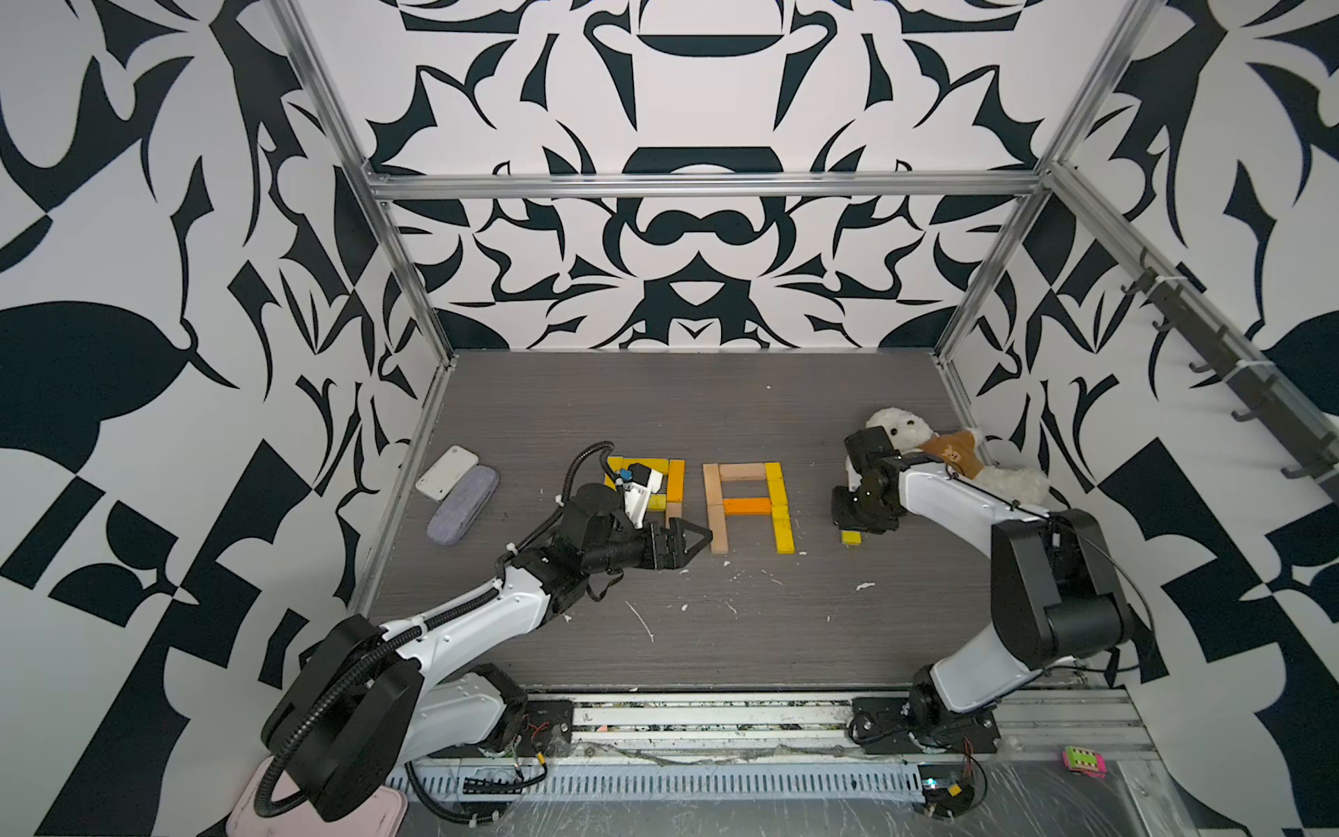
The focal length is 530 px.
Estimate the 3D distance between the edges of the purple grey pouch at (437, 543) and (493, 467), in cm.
16.3
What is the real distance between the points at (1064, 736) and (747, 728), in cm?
45.4
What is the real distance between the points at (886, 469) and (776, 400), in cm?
49.1
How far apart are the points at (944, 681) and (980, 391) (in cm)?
71.9
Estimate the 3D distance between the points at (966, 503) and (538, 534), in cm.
49.9
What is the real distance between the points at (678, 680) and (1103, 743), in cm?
61.3
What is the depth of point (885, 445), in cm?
77.5
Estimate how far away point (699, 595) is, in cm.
88.3
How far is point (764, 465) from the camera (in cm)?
103.2
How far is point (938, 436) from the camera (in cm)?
100.0
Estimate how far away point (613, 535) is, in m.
0.71
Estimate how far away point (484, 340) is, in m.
1.25
